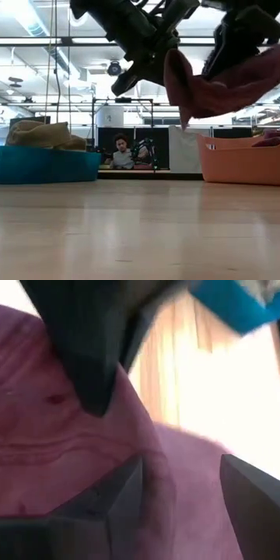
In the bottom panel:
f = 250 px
[request] Please state the horizontal and vertical adjustment that aligns the gripper's axis with the hat located at (x=6, y=436).
A. right 8.8 cm; up 0.5 cm B. left 8.8 cm; up 0.5 cm
[reply] B.
[request] How far to go forward till I'm level with the hat located at (x=6, y=436)?
[reply] 1.8 cm
